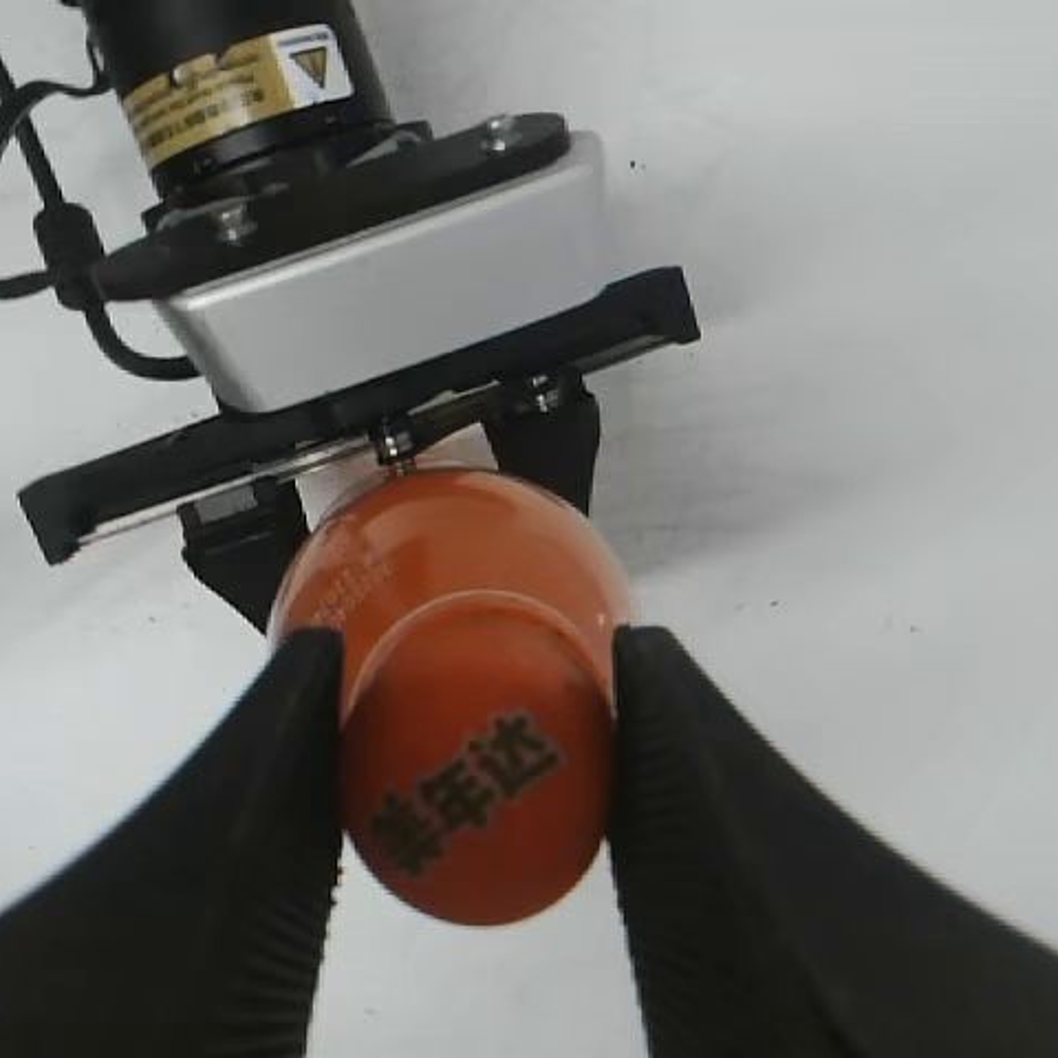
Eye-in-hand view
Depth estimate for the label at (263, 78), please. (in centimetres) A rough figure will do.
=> 22 cm
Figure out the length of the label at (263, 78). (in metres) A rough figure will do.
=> 0.05 m
